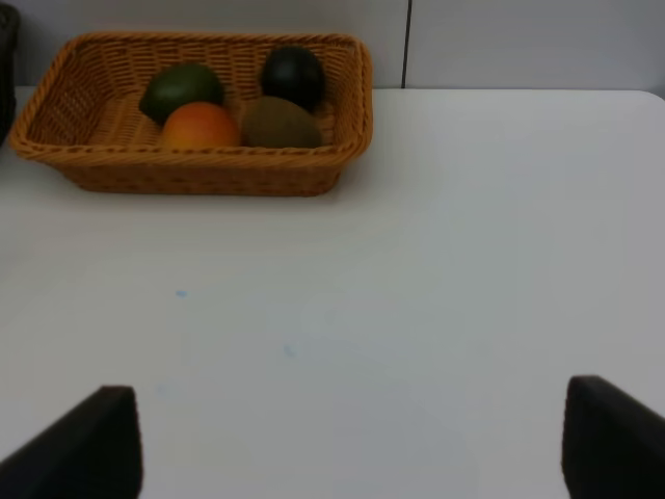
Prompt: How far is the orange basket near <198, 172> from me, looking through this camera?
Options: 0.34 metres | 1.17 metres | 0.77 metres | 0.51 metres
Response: 0.51 metres

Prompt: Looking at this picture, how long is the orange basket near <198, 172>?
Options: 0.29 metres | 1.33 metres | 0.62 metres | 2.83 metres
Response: 0.29 metres

